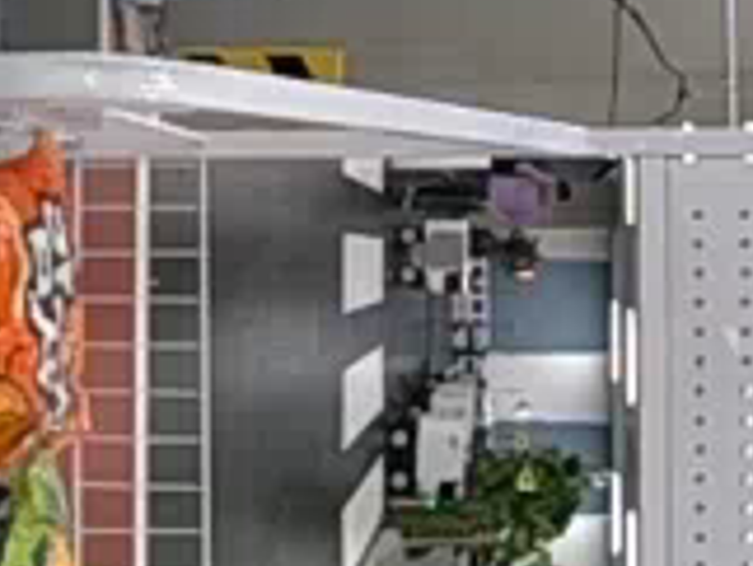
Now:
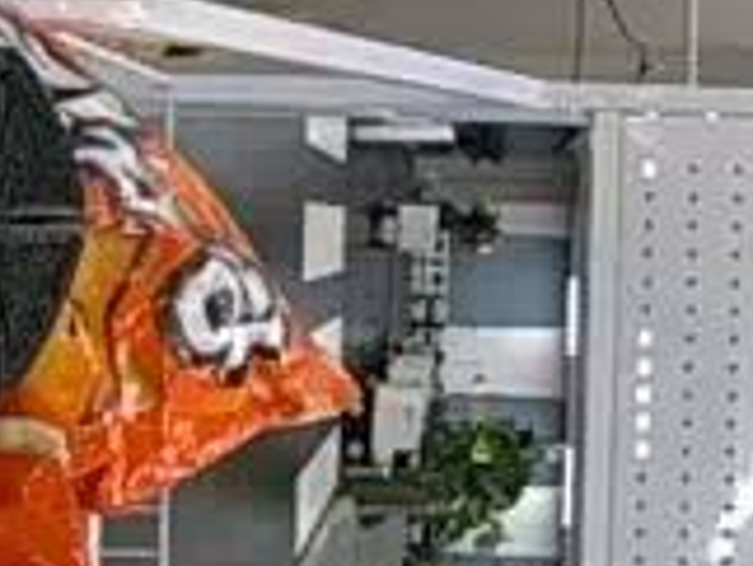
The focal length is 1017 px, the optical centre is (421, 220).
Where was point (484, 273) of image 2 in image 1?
[524, 298]
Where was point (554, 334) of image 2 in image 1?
[597, 359]
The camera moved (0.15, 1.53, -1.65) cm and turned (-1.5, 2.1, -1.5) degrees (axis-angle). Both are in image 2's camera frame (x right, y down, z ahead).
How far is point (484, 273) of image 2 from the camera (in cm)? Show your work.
In image 1: (524, 298)
Lens distortion: small
Without the rotation = (524, 298) rotated by (1.5, -2.1, 1.5) degrees = (485, 273)
Shift in x = 485 - 484 = 1 px, too small to triangulate
Depth by eye: about 1238.4 cm
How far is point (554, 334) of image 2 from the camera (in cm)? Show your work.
In image 1: (597, 359)
Lens distortion: small
Without the rotation = (597, 359) rotated by (1.5, -2.1, 1.5) degrees = (555, 335)
Shift in x = 555 - 554 = 1 px, too small to triangulate
Depth by eye: about 1230.8 cm
